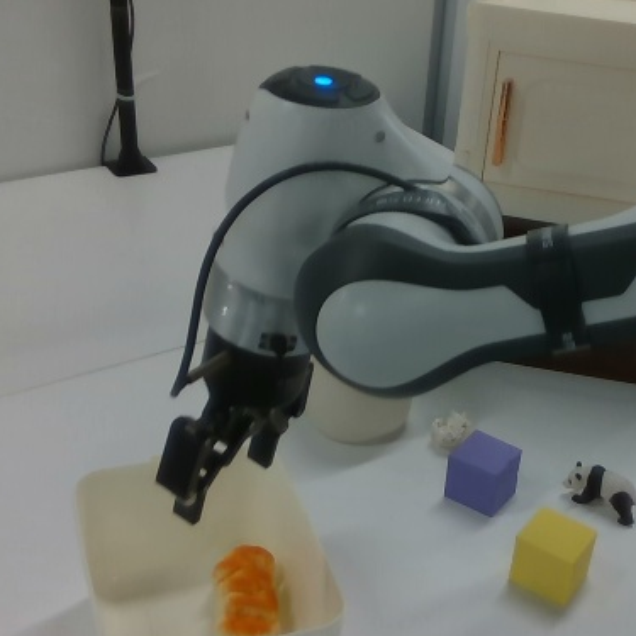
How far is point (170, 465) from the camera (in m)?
0.73
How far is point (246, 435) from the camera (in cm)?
74.7
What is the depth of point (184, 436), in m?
0.71
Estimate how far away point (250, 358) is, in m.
0.69
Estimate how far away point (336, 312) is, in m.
0.55
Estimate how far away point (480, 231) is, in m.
0.61
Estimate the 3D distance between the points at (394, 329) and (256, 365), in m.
0.18
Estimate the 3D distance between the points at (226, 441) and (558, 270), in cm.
32.3
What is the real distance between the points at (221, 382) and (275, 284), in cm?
9.9
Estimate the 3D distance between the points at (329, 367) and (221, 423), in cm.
18.6
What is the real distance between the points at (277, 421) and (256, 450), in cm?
6.3
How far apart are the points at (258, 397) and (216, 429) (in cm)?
4.2
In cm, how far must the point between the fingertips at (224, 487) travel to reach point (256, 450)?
4.4
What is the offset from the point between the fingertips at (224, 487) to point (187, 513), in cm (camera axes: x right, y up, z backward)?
-1.8, -1.3, 5.4
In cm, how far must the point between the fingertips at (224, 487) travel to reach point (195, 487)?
7.2
